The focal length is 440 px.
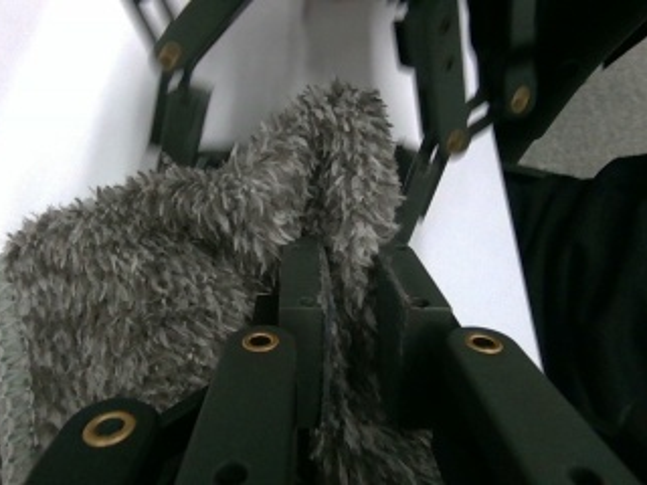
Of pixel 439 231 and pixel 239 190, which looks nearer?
pixel 239 190

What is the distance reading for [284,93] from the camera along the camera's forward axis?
189 millimetres

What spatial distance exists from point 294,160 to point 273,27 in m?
0.133

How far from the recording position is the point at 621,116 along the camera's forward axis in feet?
3.861

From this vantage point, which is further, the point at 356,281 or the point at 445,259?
the point at 445,259

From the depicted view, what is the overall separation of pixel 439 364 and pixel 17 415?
0.295ft

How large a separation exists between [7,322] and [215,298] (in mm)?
51

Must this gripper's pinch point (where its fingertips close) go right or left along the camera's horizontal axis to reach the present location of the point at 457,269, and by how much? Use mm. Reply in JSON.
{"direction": "right", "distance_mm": 48}

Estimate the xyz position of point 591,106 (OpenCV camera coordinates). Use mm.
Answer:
(698, -357, 1166)

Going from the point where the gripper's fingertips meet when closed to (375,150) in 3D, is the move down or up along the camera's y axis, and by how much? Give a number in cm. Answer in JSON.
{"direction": "up", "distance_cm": 2.7}

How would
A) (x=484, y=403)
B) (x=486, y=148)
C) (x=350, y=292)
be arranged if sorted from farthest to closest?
(x=486, y=148) > (x=350, y=292) > (x=484, y=403)

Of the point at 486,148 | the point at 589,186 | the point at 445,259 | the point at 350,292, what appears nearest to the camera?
the point at 350,292

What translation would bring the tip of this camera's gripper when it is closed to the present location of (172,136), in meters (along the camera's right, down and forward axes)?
(-0.050, -0.038, 0.015)

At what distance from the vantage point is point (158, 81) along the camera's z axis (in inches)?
6.93

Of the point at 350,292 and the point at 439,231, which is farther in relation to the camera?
the point at 439,231

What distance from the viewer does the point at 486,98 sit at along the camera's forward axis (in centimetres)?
13.5

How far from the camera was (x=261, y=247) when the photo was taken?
0.094 m

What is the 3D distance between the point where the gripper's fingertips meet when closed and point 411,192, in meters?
0.043

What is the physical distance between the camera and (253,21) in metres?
0.200

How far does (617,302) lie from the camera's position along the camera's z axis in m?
0.245

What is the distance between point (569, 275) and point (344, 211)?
22.8 centimetres

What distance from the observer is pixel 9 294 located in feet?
0.333

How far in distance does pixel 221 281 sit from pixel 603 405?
0.229m

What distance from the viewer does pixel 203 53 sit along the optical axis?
0.123 metres

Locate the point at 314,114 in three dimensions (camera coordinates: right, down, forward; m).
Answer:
(-0.002, -0.030, 0.101)

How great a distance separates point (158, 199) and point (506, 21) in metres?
0.105

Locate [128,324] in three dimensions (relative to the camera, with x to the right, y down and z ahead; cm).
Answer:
(-4.3, 1.8, 9.4)
